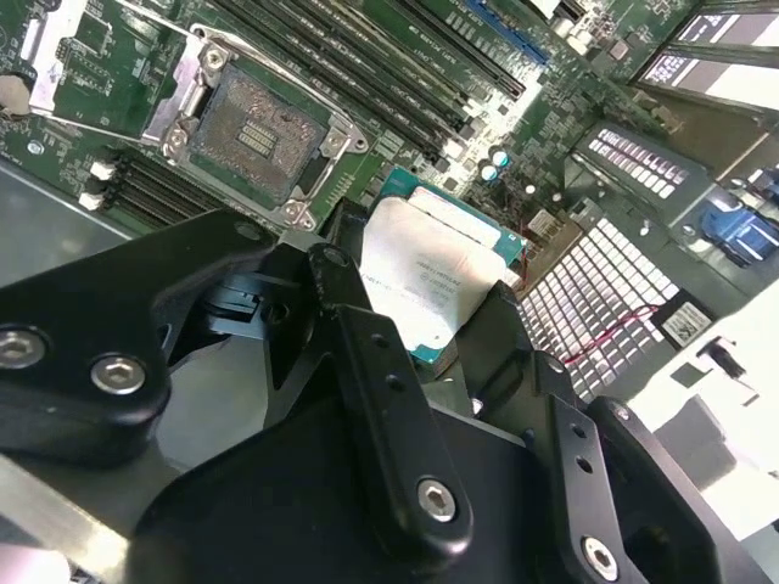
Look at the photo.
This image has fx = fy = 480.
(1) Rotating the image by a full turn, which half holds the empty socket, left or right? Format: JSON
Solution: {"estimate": "left"}
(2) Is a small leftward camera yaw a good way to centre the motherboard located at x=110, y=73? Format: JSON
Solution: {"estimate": "yes"}
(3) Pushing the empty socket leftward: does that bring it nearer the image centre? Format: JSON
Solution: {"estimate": "no"}
